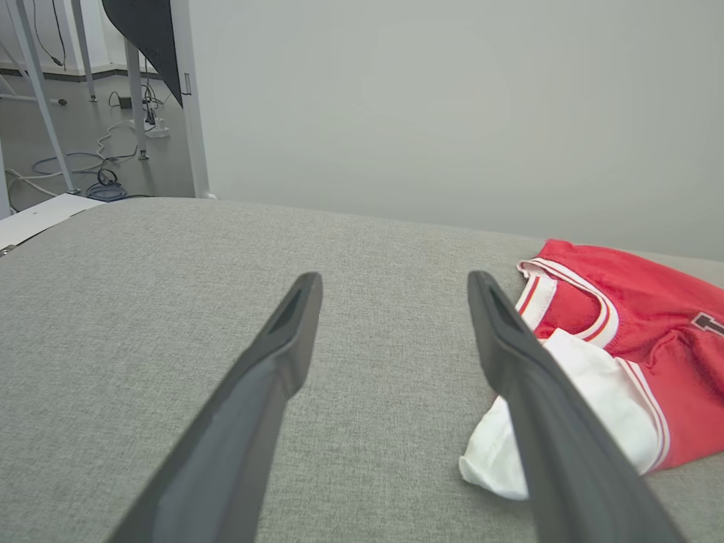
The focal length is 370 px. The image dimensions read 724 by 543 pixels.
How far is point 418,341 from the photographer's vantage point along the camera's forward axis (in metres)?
0.271

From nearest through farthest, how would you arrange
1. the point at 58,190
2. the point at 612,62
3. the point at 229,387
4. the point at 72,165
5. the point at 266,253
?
the point at 229,387, the point at 266,253, the point at 612,62, the point at 58,190, the point at 72,165

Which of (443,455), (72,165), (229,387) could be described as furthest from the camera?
(72,165)

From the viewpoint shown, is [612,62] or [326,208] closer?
[612,62]

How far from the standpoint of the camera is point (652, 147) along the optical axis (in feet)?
1.913

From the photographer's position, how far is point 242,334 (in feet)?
0.864

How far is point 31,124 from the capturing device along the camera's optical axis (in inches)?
66.69

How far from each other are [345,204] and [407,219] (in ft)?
0.406

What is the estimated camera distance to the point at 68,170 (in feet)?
3.865

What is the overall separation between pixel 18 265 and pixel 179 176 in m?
1.178

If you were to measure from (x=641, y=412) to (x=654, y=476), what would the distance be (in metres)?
0.036

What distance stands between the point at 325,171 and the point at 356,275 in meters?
0.392

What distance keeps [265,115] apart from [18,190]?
106.6 centimetres

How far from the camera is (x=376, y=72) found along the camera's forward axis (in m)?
0.563

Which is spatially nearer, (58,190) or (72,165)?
(58,190)

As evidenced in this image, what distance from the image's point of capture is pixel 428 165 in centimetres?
64.2

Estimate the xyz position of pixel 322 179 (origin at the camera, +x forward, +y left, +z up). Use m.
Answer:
(0.679, 0.073, 0.171)

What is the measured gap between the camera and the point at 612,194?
63.7cm

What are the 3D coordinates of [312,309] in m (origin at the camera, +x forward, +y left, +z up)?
(0.094, 0.012, -0.010)

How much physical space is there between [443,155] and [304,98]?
252 millimetres

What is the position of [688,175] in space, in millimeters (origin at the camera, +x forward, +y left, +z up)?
(603, -577, 170)

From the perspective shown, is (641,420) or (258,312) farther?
(258,312)

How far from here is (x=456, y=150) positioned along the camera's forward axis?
62.1 centimetres
